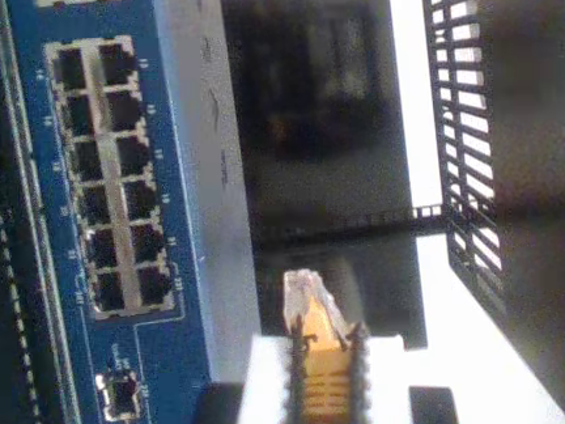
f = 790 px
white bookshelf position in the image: Not in view.
